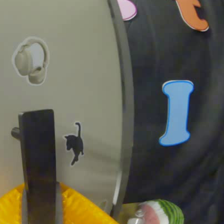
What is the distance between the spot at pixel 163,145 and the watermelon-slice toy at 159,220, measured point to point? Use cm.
I get 36.7 centimetres.
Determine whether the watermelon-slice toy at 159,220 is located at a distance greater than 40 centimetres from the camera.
Yes.
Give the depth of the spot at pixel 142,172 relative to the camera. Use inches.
32.0 inches, roughly.
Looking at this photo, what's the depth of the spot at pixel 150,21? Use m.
That's 0.710 metres.
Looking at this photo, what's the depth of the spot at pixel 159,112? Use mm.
Looks like 763 millimetres.
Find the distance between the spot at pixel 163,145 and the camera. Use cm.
The camera is 79.3 centimetres from the spot at pixel 163,145.
